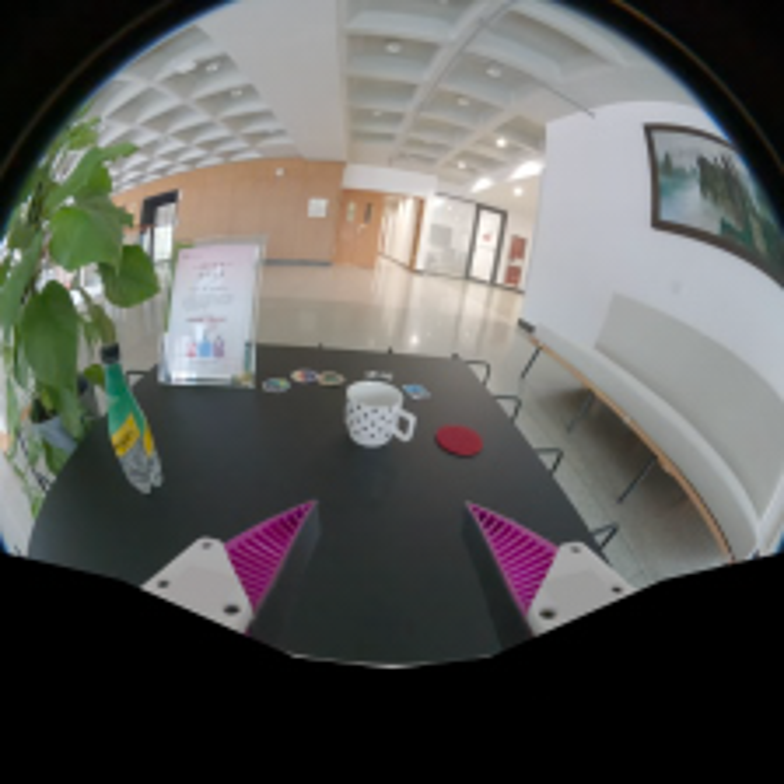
The white mug is roughly 10.5 cm across.
The z-distance from the camera to the white mug is 46.3 cm.
The distance between the lens and the white sign board is 56.8 cm.
